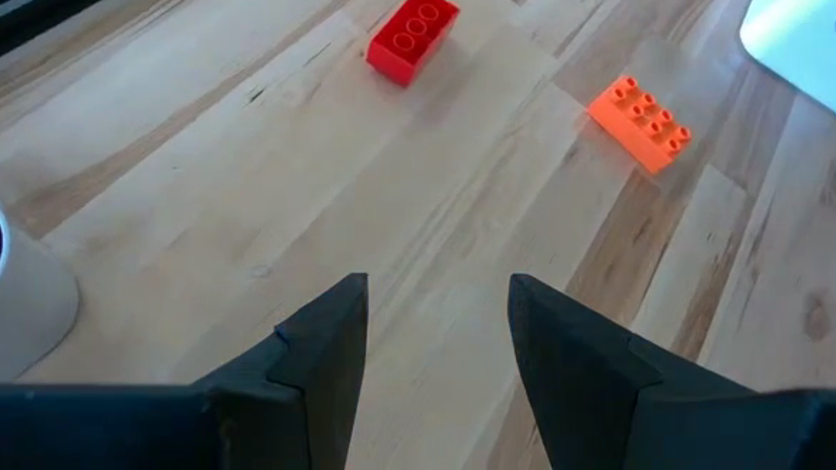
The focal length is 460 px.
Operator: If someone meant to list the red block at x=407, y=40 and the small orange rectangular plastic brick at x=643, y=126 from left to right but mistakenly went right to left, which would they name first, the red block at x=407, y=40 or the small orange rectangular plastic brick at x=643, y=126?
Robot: the small orange rectangular plastic brick
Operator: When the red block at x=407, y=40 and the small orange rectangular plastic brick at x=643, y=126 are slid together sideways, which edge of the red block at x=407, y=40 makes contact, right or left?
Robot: right
